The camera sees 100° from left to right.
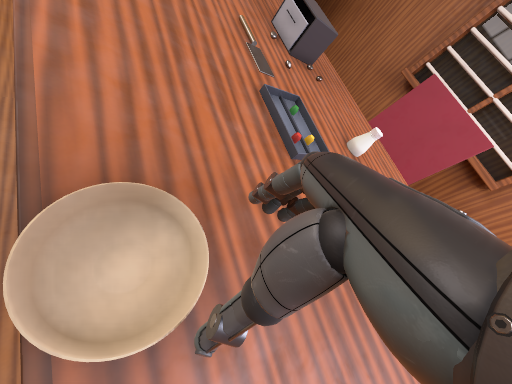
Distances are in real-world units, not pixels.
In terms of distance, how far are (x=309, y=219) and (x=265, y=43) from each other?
0.745 m

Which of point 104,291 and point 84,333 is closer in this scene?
point 84,333

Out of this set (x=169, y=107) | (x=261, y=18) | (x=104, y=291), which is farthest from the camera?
(x=261, y=18)

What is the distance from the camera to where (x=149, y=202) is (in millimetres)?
210

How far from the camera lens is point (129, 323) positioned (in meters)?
0.171

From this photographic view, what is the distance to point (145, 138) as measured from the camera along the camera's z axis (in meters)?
0.273

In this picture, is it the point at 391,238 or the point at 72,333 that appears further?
the point at 72,333

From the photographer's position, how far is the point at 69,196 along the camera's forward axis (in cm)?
16.1

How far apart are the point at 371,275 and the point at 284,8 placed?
945mm

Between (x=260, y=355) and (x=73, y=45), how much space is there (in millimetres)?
437

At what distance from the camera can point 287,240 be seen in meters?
0.092

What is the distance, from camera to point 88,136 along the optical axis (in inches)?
9.21

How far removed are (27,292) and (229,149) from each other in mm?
274

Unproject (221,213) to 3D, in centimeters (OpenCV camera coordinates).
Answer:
(-4.6, 2.9, 28.7)

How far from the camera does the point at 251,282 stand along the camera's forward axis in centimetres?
11.0

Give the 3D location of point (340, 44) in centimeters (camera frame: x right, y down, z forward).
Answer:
(96.6, -168.6, 245.9)

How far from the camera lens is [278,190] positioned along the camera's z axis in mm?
182

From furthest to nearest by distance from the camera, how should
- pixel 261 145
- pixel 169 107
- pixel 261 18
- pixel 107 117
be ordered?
pixel 261 18 → pixel 261 145 → pixel 169 107 → pixel 107 117

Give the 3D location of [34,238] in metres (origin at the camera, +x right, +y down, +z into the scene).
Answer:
(-0.151, 0.032, 0.146)

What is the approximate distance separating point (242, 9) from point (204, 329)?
0.867 m

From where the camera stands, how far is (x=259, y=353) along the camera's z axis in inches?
9.16

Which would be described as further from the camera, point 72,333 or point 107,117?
point 107,117

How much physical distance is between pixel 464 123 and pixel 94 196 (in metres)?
1.684
